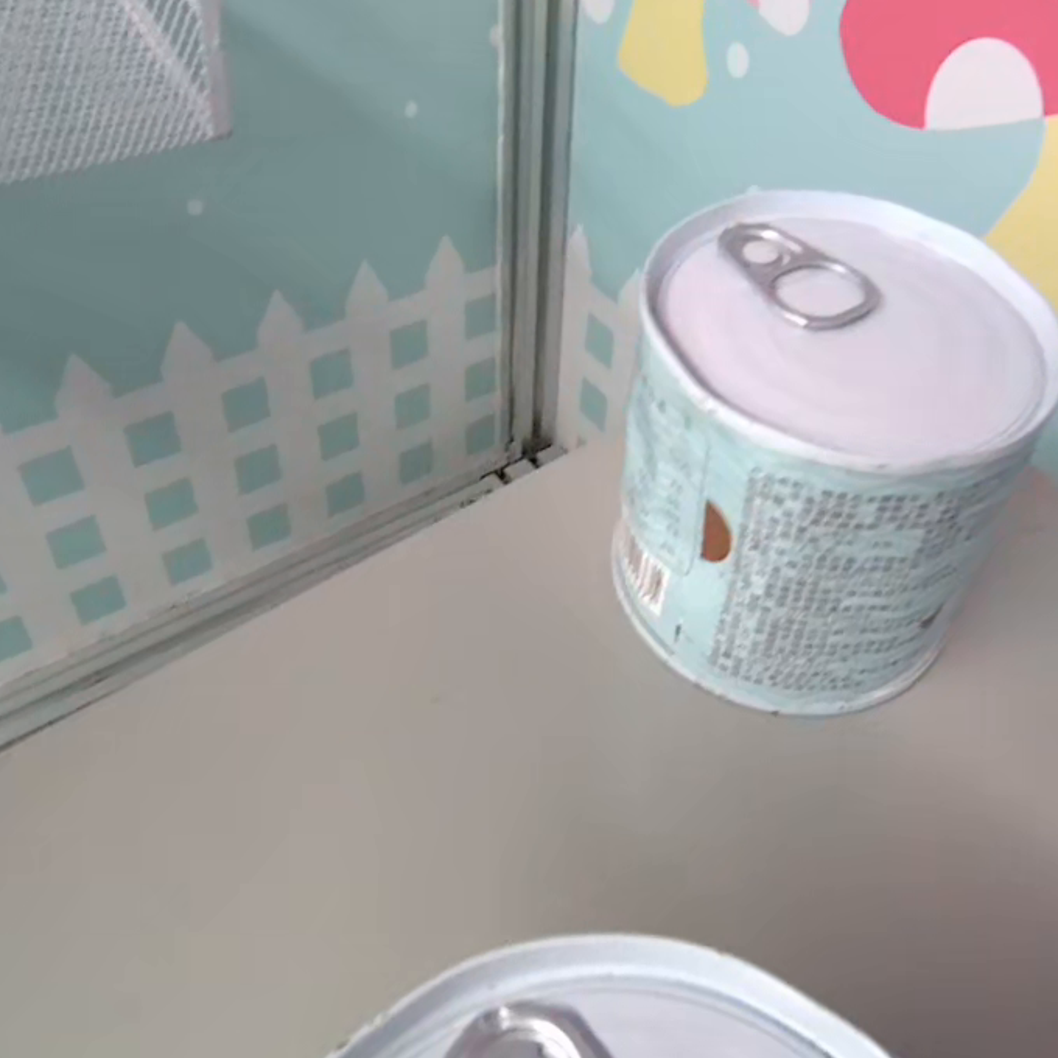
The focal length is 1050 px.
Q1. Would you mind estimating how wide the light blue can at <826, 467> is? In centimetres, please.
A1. About 6.7 centimeters.

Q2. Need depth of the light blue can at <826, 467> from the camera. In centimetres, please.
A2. About 16.2 centimeters.

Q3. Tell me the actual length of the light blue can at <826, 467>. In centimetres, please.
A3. About 9.5 centimeters.

